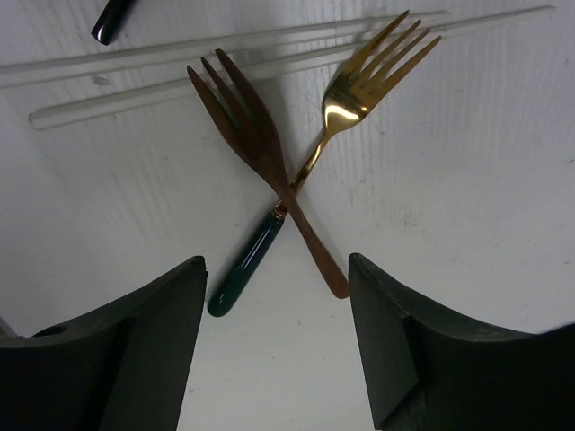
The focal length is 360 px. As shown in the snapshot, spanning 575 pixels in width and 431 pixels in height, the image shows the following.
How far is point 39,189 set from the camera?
17.3 centimetres

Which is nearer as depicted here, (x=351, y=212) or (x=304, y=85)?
(x=304, y=85)

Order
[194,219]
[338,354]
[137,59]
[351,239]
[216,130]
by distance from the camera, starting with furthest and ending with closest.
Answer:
[338,354], [351,239], [194,219], [216,130], [137,59]

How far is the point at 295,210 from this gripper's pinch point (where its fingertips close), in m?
0.044

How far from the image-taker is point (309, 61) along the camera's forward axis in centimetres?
15.5

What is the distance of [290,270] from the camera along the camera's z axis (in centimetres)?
22.3

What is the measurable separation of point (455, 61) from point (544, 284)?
19.3cm

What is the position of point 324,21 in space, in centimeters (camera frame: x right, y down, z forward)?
(1.5, -8.2, 14.7)

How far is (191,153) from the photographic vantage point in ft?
0.565

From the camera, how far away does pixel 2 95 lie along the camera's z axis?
0.485 ft

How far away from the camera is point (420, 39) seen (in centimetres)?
15.5

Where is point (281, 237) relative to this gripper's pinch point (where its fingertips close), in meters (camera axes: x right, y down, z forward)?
(0.001, -0.008, 0.058)

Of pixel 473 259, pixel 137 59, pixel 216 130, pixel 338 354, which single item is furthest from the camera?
pixel 338 354

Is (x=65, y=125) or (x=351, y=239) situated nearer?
(x=65, y=125)

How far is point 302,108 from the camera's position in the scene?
166 millimetres

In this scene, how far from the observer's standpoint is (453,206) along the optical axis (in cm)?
21.0

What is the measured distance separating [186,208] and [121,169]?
1.46 inches

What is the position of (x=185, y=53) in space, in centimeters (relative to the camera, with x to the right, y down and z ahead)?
(-4.3, -6.9, 14.7)

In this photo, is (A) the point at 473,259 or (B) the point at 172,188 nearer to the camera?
(B) the point at 172,188

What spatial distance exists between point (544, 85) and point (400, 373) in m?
0.171

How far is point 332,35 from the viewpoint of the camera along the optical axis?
15.0 centimetres

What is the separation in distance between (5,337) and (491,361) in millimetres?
280

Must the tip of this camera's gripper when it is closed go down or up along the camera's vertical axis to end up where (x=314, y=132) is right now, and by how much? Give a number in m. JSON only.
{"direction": "up", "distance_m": 0.061}

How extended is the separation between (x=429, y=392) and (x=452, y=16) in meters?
0.154

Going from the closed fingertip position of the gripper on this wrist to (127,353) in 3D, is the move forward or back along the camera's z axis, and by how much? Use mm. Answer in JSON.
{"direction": "back", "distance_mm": 71}

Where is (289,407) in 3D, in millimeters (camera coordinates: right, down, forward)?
(1, 168, 314)

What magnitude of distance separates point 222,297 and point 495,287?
19.5 centimetres
